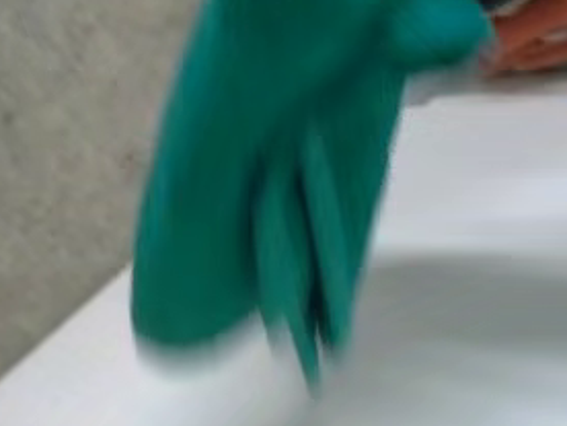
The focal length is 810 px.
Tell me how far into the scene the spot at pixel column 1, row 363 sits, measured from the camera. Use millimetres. 652 mm
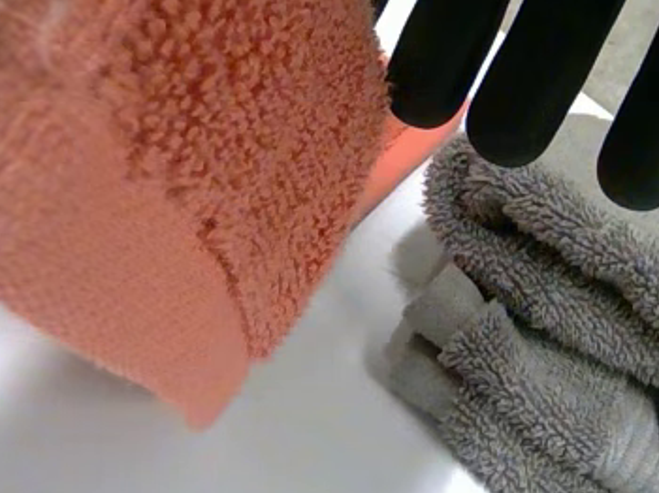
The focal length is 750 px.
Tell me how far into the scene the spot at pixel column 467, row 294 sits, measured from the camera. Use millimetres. 216 mm
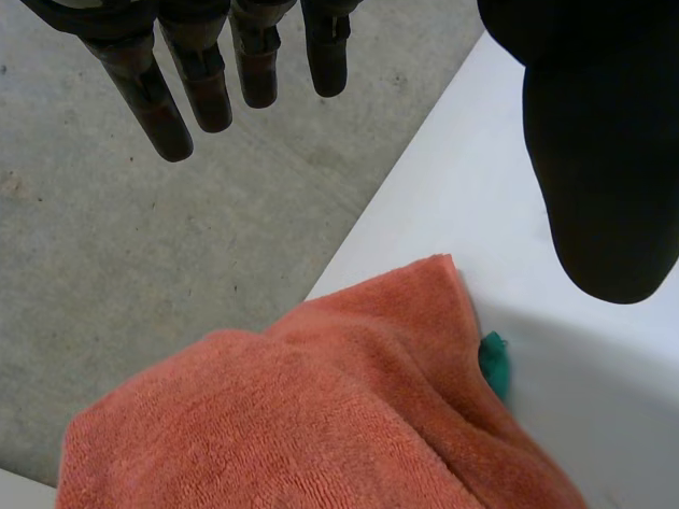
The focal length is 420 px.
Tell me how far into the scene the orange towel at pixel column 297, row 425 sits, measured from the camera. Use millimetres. 201 mm
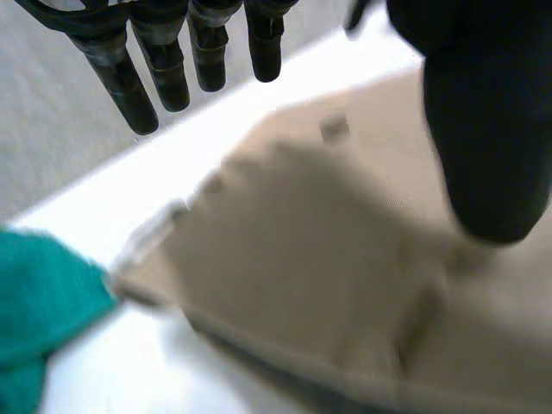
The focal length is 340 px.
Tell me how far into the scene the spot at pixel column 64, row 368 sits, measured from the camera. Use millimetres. 228 mm
